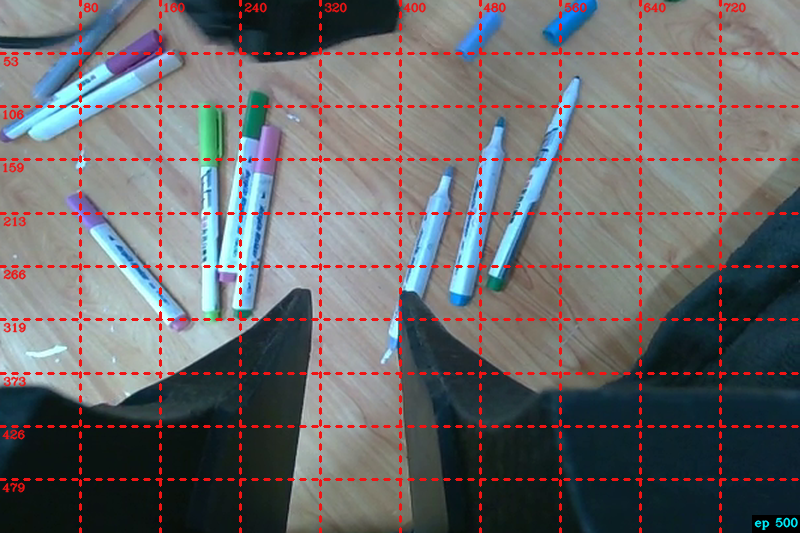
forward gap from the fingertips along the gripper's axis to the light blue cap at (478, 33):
201mm
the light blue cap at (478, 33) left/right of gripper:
right
